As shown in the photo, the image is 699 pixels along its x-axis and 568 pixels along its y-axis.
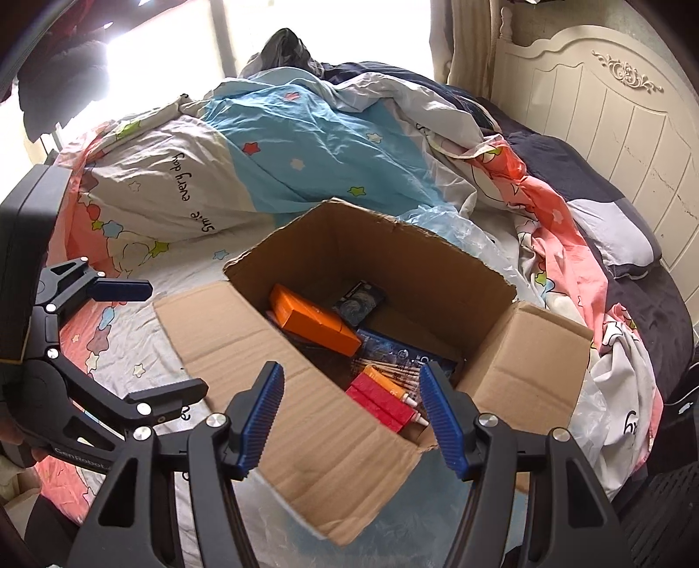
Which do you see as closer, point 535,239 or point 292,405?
point 292,405

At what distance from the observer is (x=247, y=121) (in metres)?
0.41

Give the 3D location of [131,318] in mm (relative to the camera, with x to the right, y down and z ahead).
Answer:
(-453, 40, 420)

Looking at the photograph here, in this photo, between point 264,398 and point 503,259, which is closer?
point 264,398

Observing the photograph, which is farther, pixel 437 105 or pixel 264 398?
pixel 437 105

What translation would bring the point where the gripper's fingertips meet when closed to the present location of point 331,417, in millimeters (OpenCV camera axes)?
(-13, 37, 27)

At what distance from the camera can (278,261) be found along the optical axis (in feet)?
1.00

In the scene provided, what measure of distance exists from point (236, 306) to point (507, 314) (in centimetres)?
24.9

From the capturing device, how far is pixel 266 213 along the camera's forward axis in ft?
1.73

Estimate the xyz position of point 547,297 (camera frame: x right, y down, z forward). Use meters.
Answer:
(0.301, -0.003, 0.330)

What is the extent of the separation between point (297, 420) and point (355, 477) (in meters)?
0.05

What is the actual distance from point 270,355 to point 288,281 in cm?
16.3

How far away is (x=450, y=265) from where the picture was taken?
26.0cm

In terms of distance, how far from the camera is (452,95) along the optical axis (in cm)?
44.1

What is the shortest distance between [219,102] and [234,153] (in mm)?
170

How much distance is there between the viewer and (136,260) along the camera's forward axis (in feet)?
1.72

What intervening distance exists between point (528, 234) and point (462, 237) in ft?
0.50

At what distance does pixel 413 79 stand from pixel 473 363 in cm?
58.4

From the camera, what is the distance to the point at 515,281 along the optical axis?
32.0 centimetres

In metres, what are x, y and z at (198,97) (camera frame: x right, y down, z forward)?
(-0.418, -0.555, 0.492)

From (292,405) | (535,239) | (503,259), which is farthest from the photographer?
(535,239)

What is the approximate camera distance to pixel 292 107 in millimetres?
423

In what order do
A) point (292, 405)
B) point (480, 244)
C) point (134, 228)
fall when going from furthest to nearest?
1. point (134, 228)
2. point (480, 244)
3. point (292, 405)

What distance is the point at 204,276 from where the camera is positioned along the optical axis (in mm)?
467

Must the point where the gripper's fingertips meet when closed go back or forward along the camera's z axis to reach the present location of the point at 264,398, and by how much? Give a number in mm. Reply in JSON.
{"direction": "back", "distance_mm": 35}

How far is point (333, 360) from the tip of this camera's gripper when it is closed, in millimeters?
227

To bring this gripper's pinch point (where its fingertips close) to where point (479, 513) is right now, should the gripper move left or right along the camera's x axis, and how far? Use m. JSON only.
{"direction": "right", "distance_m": 0.029}
